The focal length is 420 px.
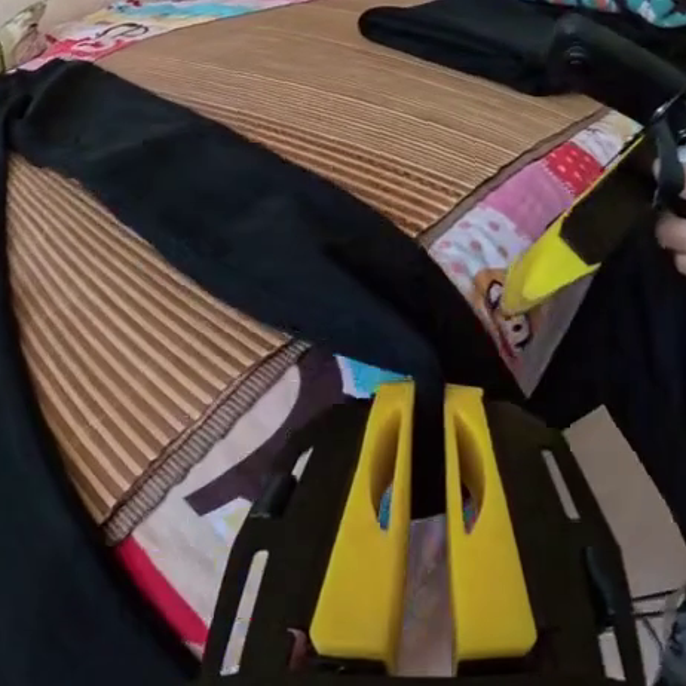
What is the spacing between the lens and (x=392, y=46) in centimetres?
72.1

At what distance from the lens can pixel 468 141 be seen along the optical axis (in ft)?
1.41

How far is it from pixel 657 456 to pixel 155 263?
0.55 m

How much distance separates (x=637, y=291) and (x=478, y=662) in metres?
0.47

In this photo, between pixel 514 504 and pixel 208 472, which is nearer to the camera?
pixel 514 504

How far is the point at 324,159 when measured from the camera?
399 mm

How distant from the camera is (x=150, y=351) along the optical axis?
25.0cm

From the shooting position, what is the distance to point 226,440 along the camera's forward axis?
0.21 m

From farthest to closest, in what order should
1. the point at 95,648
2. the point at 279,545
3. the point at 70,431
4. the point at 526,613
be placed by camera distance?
the point at 70,431, the point at 95,648, the point at 279,545, the point at 526,613

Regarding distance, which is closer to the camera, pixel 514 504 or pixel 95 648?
pixel 514 504

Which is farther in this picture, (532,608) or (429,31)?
(429,31)

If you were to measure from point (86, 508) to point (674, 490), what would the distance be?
1.759 ft

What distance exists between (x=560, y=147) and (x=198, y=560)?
552mm

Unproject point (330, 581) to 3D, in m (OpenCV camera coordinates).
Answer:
(-0.004, 0.042, 0.068)

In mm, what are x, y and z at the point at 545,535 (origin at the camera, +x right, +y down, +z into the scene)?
(38, 37, 69)

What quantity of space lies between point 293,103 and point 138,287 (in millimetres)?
352

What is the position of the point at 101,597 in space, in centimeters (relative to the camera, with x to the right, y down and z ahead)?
(-12.1, 11.2, 16.2)

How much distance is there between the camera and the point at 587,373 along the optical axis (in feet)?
1.59

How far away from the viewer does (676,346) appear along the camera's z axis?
1.133ft

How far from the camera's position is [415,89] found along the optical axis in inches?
21.64

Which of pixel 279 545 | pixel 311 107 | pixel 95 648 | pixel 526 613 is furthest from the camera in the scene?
pixel 311 107

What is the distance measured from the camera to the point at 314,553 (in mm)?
74
